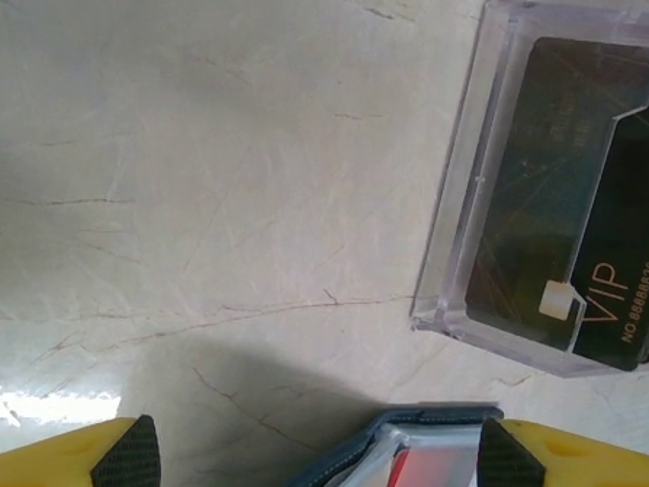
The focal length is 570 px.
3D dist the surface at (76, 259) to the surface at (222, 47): 2.2 in
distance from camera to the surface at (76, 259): 4.6 in
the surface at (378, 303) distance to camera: 7.0 in
